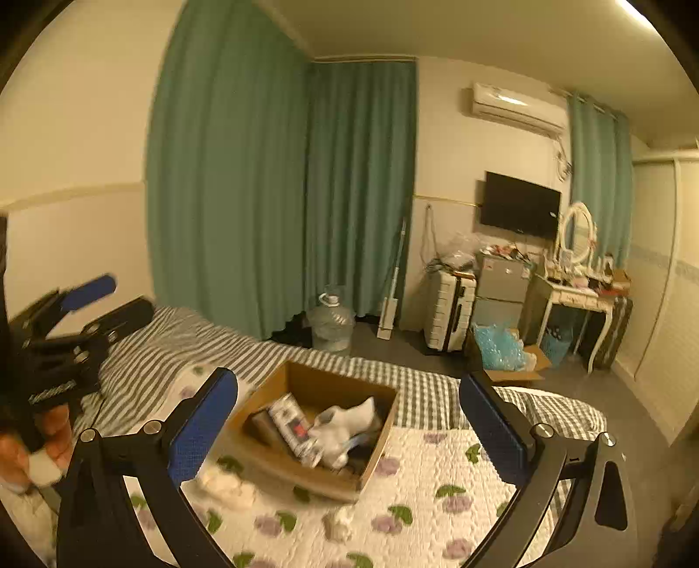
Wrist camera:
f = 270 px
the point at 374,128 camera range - 75.2 inches.
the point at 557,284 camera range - 61.3 inches.
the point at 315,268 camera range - 93.6 inches.
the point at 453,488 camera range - 13.2 inches.
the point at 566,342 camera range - 63.5 inches.
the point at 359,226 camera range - 87.4 inches.
